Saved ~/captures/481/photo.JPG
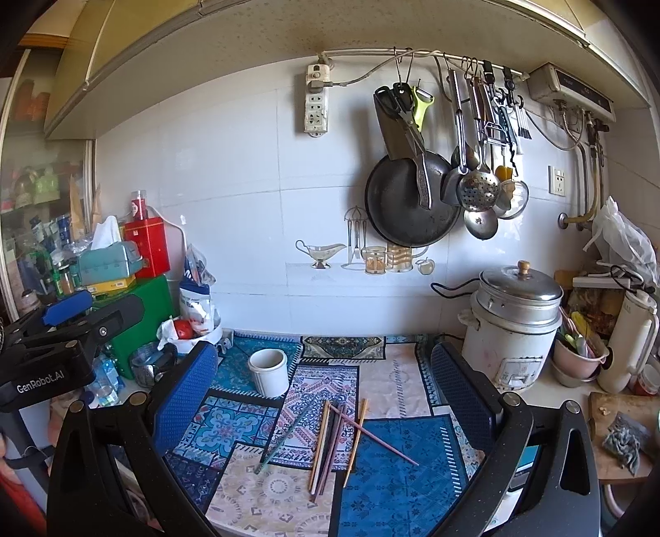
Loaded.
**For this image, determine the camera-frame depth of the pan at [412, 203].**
535 mm

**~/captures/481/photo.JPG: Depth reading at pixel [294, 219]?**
668 mm

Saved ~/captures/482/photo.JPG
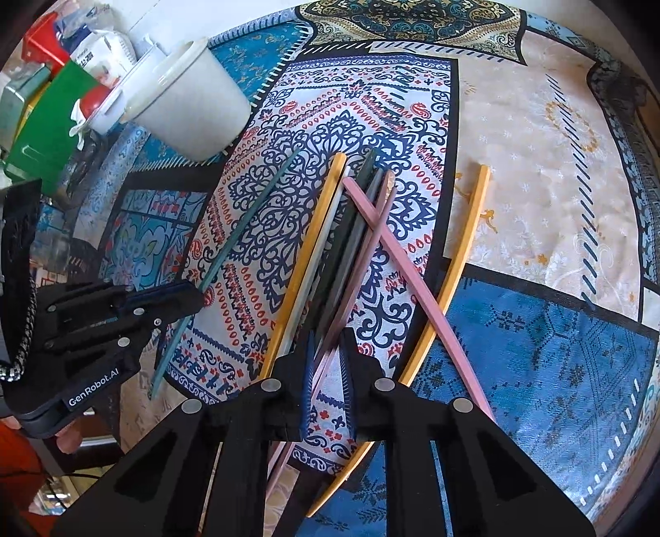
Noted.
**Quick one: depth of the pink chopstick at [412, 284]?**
121 mm

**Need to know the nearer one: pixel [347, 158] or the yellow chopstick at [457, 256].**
The yellow chopstick at [457, 256]

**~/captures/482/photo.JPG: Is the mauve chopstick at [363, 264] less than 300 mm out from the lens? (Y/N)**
Y

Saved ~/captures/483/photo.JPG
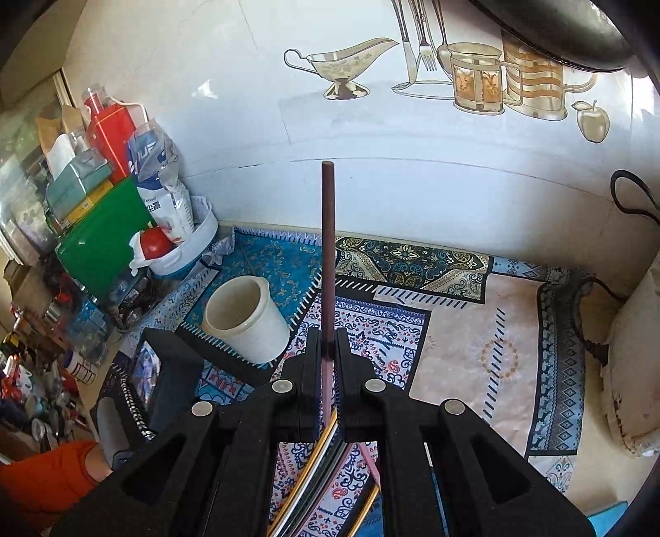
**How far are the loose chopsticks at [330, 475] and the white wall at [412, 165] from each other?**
369 mm

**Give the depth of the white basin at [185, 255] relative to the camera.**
436 mm

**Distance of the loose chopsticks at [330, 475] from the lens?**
214 mm

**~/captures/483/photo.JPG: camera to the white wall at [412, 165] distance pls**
273 mm

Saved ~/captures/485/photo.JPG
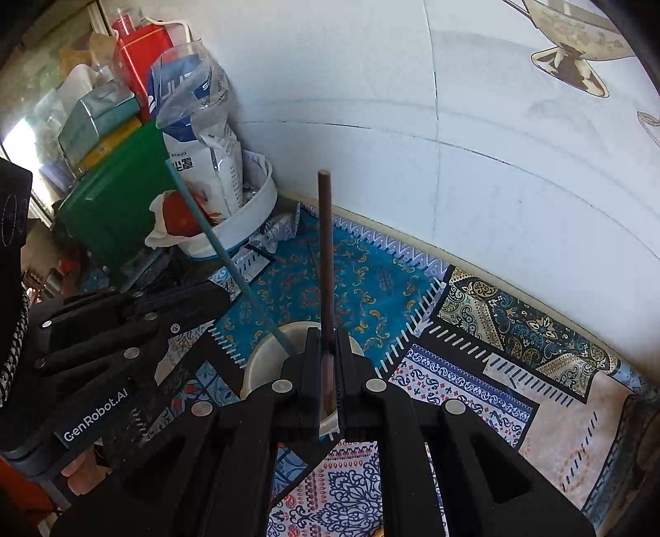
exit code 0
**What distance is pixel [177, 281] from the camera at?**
362 mm

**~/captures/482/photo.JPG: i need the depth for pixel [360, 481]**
107 mm

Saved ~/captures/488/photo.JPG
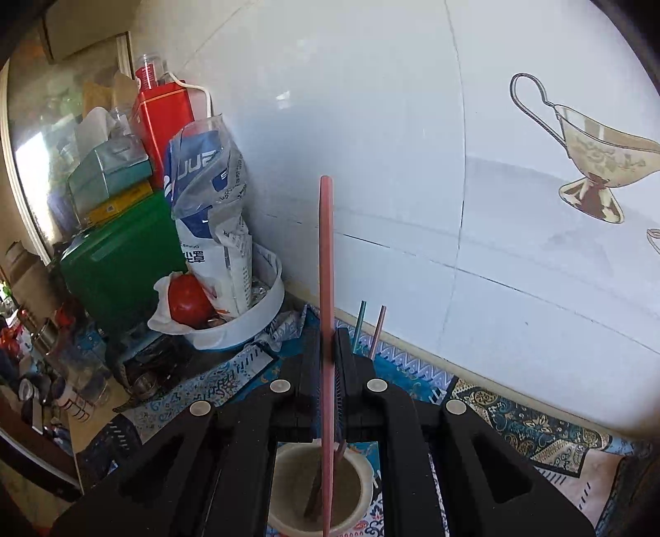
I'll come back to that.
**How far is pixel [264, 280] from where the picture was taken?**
369 mm

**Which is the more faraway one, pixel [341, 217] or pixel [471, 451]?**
Pixel [341, 217]

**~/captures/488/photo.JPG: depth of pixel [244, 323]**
313 mm

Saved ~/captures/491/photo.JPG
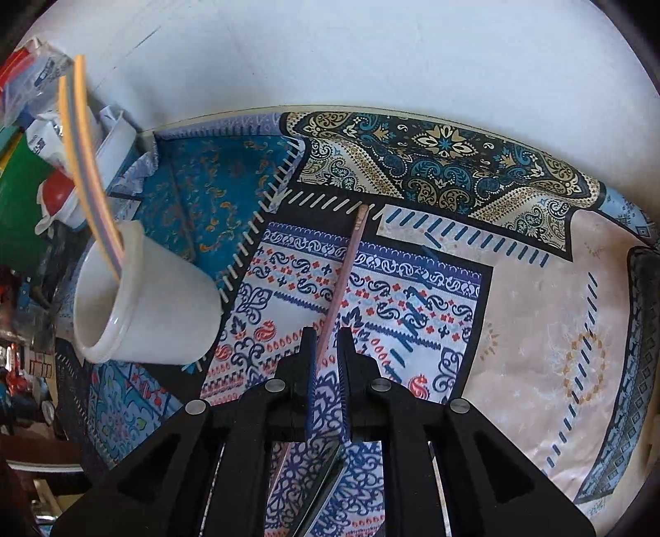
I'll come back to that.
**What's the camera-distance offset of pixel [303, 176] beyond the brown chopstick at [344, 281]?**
43 mm

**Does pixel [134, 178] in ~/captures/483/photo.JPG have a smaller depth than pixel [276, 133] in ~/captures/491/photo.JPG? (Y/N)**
N

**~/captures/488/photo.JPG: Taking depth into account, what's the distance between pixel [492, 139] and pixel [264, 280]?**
330 mm

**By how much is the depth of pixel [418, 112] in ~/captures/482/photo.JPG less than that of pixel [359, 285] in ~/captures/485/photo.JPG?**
176 mm

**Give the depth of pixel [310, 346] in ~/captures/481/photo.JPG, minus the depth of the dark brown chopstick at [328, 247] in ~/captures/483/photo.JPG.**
655 mm

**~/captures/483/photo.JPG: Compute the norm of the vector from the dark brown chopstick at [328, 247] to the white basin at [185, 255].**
423 mm

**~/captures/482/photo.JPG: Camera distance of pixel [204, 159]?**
202 mm

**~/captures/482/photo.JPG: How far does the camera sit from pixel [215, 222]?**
179 mm

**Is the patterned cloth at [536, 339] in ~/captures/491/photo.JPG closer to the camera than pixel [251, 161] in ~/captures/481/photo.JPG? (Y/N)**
Y

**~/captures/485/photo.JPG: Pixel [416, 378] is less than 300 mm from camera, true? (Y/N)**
Y

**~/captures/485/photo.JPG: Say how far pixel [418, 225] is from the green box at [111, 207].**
485 mm

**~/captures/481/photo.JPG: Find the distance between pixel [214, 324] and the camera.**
749 mm

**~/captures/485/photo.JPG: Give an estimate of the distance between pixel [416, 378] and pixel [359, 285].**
135 mm

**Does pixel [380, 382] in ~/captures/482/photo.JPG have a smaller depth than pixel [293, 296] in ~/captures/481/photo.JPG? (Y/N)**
Y

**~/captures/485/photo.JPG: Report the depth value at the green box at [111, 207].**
323 mm

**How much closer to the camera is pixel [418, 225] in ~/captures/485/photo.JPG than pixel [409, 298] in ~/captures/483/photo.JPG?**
80 mm

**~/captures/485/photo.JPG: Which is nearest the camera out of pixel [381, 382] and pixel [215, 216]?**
Pixel [381, 382]

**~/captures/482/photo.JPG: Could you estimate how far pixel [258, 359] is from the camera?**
143 mm

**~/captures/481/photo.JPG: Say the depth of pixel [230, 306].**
784 mm

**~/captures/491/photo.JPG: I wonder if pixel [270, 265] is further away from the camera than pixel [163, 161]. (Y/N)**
N

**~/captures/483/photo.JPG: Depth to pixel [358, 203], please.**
358 mm

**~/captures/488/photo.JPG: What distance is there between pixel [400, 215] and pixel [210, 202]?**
182 mm

